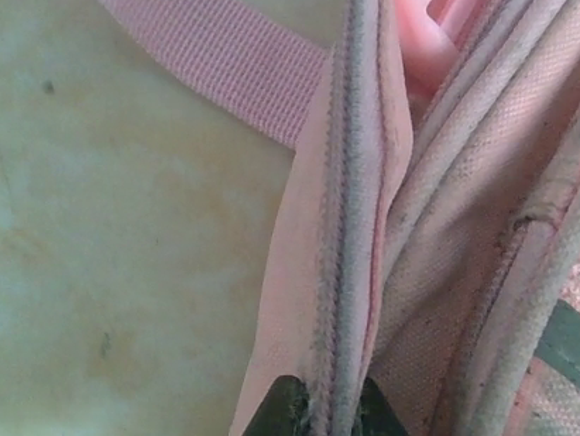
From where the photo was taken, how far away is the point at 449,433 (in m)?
0.139

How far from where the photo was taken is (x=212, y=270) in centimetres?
12.6

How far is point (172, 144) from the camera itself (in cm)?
12.4

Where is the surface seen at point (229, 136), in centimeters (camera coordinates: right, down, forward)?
(-1.4, -1.9, 12.8)

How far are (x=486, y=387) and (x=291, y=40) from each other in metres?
0.097

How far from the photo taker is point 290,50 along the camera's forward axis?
0.432ft

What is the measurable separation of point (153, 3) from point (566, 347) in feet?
0.444

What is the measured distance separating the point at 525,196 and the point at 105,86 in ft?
0.361

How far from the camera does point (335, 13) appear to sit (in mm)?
135

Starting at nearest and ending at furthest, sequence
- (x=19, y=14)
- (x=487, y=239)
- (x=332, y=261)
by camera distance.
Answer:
(x=332, y=261)
(x=19, y=14)
(x=487, y=239)

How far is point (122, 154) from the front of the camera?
121 mm

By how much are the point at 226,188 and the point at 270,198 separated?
0.42 inches

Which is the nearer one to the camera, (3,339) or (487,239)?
(3,339)

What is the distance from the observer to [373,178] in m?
0.101

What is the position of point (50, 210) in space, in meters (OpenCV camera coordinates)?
(-0.050, -0.001, 0.116)

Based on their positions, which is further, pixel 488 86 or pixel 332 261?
pixel 488 86

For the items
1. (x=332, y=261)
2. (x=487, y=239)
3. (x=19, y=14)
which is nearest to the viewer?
(x=332, y=261)

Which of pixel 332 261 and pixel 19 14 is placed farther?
pixel 19 14

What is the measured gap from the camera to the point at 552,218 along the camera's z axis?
0.144 metres

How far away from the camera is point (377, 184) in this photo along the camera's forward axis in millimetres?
102

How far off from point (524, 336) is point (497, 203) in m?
0.035

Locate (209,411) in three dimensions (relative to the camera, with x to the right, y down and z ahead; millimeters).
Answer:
(-18, 43, 124)

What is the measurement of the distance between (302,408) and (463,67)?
0.089 m
